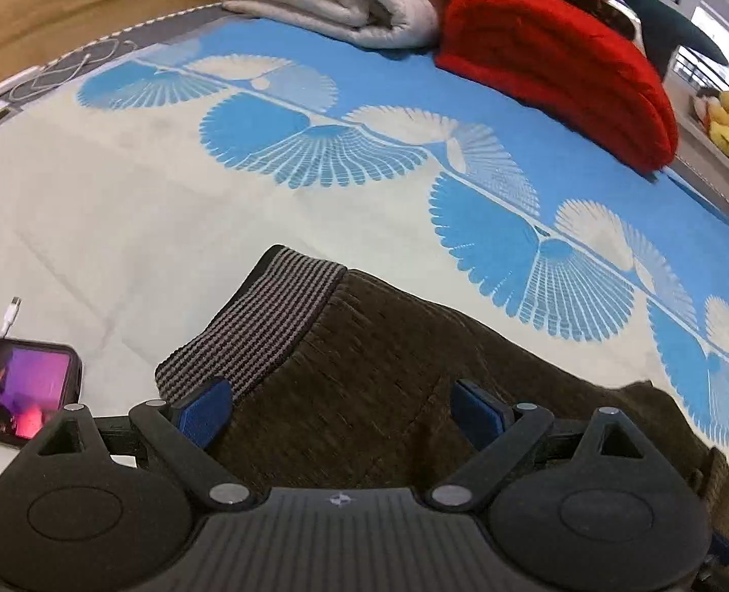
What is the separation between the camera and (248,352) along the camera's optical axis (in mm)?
160

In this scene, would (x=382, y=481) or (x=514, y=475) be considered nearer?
(x=514, y=475)

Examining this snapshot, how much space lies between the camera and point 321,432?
0.165 m

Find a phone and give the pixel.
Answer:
(2, 389)

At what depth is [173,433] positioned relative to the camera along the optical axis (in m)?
0.078

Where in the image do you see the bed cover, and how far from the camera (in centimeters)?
(302, 146), 37.7 centimeters

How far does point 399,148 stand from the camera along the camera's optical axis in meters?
0.412

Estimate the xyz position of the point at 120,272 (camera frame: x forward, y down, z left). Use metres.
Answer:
(0.241, -0.018, 0.182)

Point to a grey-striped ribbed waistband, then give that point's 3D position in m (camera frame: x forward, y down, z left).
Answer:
(262, 329), at (0.167, 0.015, 0.046)

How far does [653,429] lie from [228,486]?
306 millimetres

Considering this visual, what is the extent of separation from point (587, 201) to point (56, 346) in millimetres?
618

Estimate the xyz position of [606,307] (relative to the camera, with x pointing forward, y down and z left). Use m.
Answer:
(0.338, 0.012, -0.254)

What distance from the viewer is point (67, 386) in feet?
0.579

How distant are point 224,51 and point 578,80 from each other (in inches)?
25.98

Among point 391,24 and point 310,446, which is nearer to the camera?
point 310,446

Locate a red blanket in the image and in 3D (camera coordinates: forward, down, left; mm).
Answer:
(556, 59), at (543, -443, -371)

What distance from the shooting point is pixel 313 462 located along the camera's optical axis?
0.161 m

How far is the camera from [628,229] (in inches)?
17.98

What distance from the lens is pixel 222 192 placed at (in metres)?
0.310

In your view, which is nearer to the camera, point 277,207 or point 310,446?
point 310,446

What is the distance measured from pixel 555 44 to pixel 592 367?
23.51 inches
